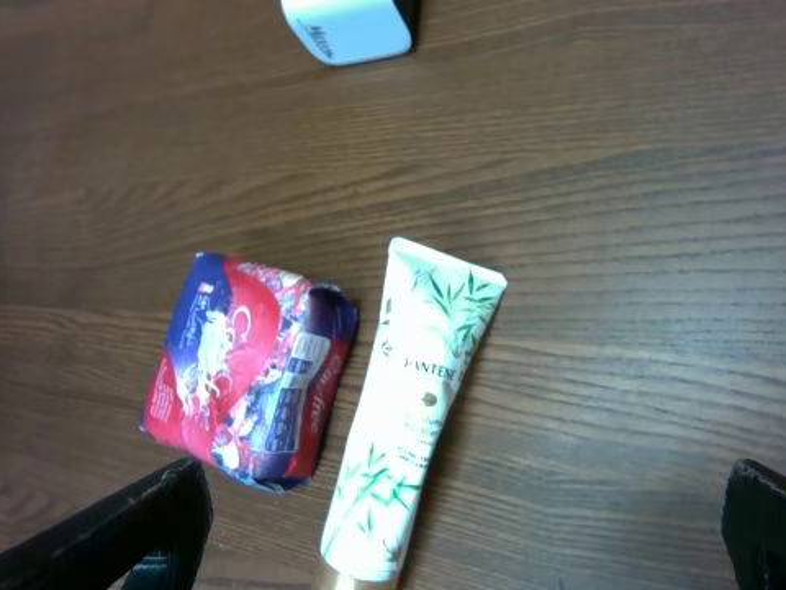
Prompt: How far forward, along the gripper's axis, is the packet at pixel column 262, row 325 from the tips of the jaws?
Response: 8.5 in

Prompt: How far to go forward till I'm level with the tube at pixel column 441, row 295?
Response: 8.0 in

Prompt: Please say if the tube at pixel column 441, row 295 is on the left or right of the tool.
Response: Left

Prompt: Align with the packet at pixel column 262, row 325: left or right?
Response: Left

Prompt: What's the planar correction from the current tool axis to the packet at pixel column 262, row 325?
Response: 4.9 in left and 3.2 in down

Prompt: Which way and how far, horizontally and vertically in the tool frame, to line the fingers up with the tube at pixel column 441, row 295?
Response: 0.6 in left and 2.2 in down

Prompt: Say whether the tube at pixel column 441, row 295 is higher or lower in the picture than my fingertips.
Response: Higher

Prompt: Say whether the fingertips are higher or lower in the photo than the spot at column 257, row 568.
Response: Higher

